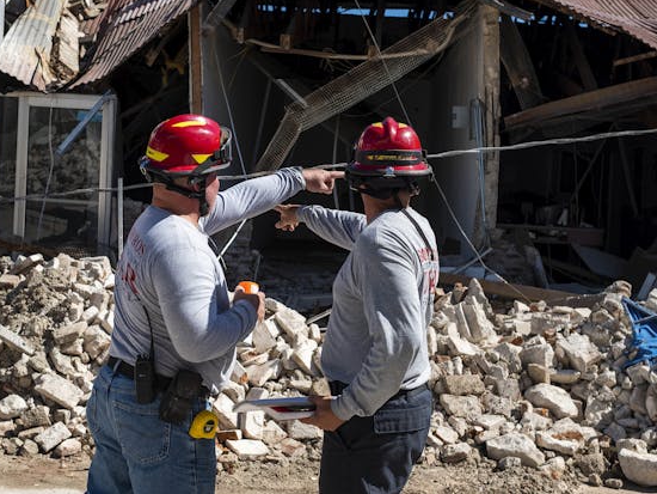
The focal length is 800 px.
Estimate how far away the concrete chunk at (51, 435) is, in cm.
508.2
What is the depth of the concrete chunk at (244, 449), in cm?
502.3
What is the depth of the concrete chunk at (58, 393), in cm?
533.6
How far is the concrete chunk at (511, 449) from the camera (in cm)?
492.8
